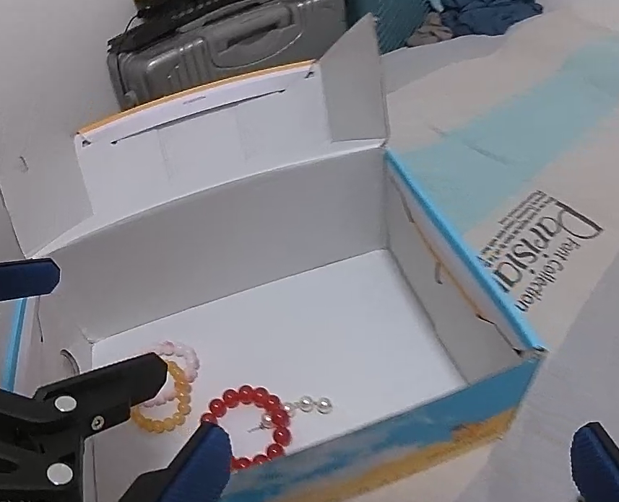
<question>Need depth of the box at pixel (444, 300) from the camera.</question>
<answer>approximately 32.7cm</answer>
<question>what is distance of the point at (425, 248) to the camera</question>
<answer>approximately 33.5cm</answer>
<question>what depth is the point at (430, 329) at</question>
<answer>approximately 36.8cm</answer>
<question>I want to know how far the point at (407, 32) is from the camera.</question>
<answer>approximately 93.5cm</answer>
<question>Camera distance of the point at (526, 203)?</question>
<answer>approximately 48.9cm</answer>
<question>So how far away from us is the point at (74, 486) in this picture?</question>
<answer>approximately 8.9cm</answer>
